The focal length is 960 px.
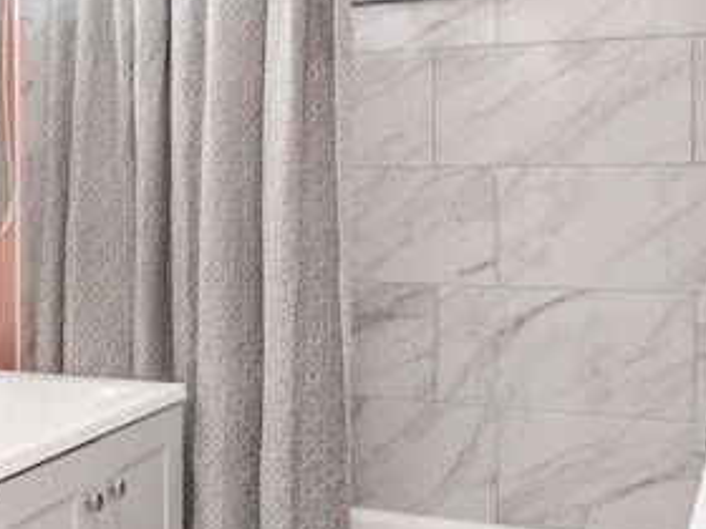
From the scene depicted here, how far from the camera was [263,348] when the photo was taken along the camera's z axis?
204 centimetres

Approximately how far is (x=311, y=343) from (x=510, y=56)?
3.72 ft

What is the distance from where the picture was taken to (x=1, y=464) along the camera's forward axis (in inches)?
54.6

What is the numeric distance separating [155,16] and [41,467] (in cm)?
104

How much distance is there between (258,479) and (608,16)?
1.54 m

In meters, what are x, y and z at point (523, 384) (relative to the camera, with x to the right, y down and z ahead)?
(0.46, 0.33, 2.75)

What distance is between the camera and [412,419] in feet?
9.31

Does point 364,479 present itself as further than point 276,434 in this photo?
Yes

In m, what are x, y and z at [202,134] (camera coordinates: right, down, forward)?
(-0.32, -0.28, 2.02)

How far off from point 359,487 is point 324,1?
4.92ft

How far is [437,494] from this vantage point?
283cm

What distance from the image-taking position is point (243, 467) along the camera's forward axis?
81.7 inches

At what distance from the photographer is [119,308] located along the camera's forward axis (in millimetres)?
2138

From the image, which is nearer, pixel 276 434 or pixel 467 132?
pixel 276 434

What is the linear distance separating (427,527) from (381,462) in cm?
25

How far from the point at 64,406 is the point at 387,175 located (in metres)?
1.33

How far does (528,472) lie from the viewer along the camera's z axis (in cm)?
276

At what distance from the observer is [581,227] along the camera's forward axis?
2690mm

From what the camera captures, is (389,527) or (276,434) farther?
(389,527)

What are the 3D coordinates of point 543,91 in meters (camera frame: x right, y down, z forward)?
(0.52, -0.48, 2.69)

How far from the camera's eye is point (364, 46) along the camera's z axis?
2825 millimetres
